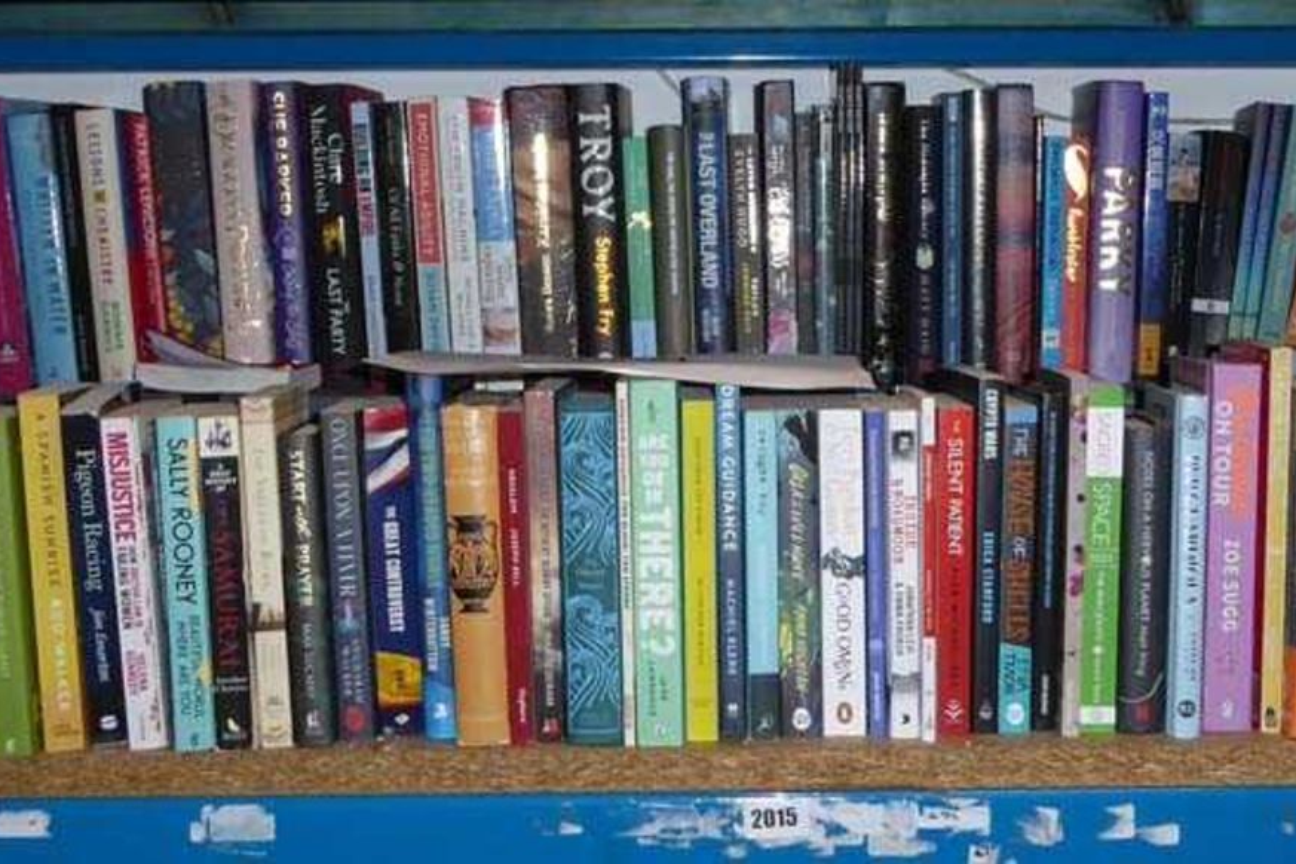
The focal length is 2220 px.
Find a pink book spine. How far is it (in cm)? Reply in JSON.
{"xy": [1231, 542], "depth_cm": 120.0}
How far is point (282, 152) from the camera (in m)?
1.360
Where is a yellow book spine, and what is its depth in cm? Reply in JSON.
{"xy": [1274, 545], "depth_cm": 120.3}
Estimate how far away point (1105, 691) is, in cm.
122.9
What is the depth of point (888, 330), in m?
1.389
